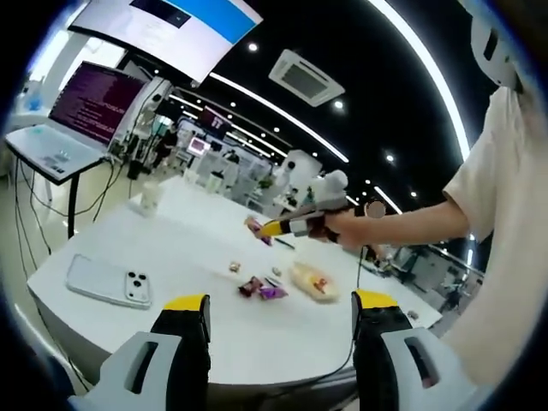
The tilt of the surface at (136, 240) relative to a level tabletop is 0 deg.
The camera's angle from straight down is 84 deg.
